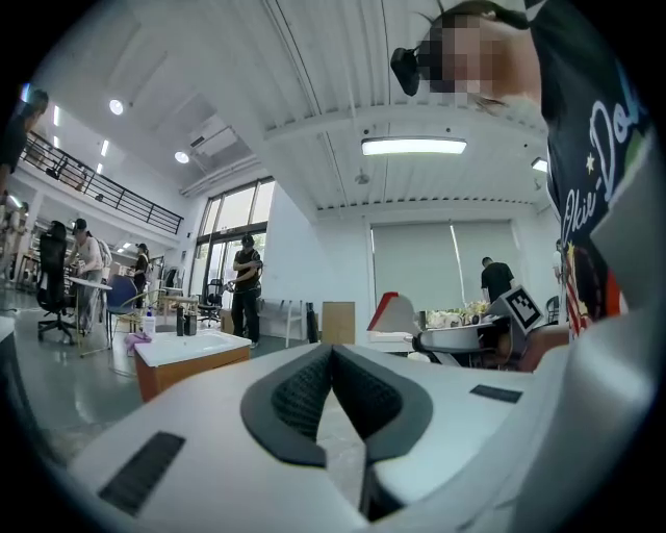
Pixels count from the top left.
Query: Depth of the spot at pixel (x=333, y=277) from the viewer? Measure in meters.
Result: 2.936 meters.
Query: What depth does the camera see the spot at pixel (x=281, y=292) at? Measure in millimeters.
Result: 3079 millimeters.
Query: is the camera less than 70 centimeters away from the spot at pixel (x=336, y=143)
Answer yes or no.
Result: No.
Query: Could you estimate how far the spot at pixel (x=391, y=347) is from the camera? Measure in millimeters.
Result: 2407 millimeters.
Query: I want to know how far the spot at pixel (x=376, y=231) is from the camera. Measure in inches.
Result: 121.1 inches.
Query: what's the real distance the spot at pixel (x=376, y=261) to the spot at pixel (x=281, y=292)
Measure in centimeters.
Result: 198.4 centimeters.
